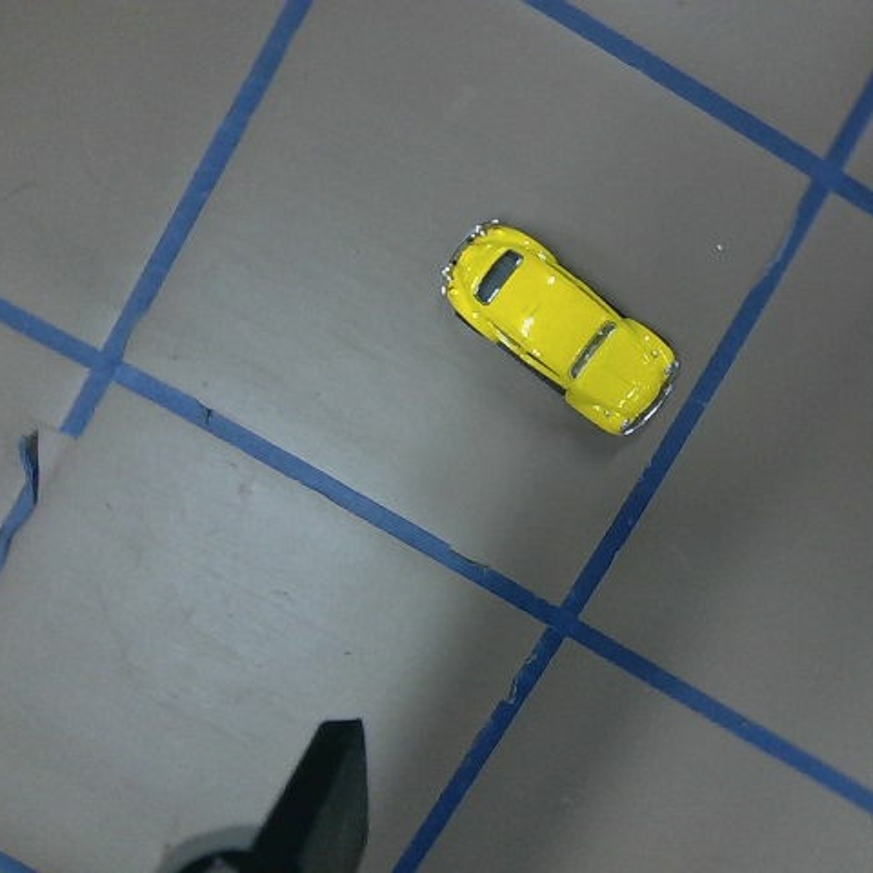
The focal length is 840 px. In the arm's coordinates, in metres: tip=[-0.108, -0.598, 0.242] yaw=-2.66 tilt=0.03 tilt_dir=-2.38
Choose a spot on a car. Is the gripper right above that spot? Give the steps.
Car: pixel (612, 368)
Going straight down, the gripper lands at: (561, 513)
Error right in the image ≈ 0.021 m
Error up in the image ≈ 0.069 m
Image right, in the arm's axes = (cos(yaw), sin(yaw)) = (cos(-2.66), sin(-2.66)) = (-0.886, -0.463)
Image up, in the arm's axes = (-sin(yaw), cos(yaw)) = (0.463, -0.886)
Move = error right × image right + error up × image up = 0.021 × (-0.886, -0.463) + 0.069 × (0.463, -0.886) = (0.013, -0.071) m
Target = tip + move = (-0.108, -0.598) + (0.013, -0.071) = (-0.095, -0.669) m
Distance to move = √(0.013² + (-0.071)²) = 0.072 m
Lined up (within 0.02 m)? 0.072 ≥ 0.02, so no
